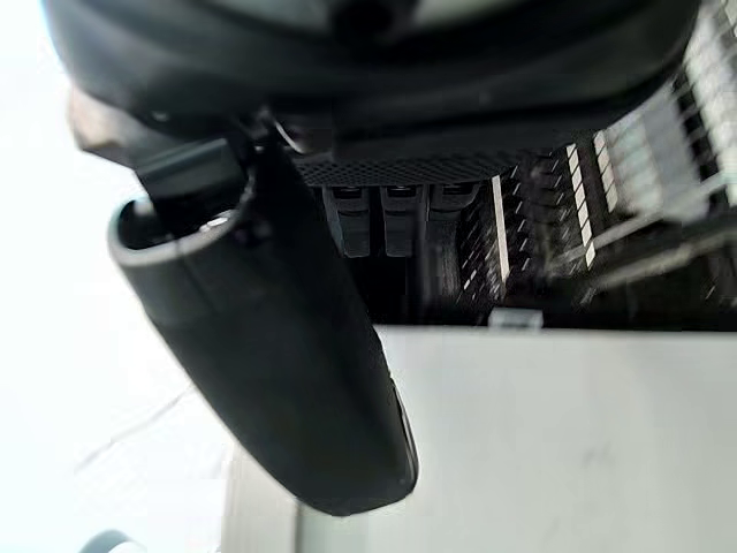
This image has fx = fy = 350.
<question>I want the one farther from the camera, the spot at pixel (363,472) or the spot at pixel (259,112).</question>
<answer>The spot at pixel (363,472)</answer>
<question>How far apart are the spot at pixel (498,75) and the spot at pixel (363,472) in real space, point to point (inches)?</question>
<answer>2.9 inches</answer>
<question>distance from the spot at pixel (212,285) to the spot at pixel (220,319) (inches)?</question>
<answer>0.2 inches</answer>
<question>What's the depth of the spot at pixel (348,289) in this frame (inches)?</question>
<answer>2.5 inches</answer>
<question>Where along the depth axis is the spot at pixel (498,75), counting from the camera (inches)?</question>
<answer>1.8 inches</answer>
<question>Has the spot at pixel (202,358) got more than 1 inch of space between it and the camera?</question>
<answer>Yes</answer>
